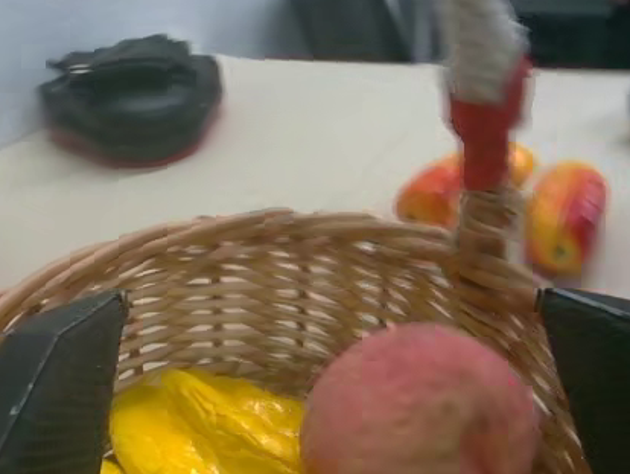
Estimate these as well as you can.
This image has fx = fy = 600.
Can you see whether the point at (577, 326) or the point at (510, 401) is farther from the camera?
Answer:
the point at (510, 401)
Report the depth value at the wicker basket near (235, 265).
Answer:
~230 mm
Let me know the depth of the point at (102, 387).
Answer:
~86 mm
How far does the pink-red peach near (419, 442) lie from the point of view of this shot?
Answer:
~152 mm
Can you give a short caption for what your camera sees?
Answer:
Looking into a wicker basket on a pale table
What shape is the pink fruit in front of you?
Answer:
Roughly round
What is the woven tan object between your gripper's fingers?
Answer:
It is a wicker basket with a handle.
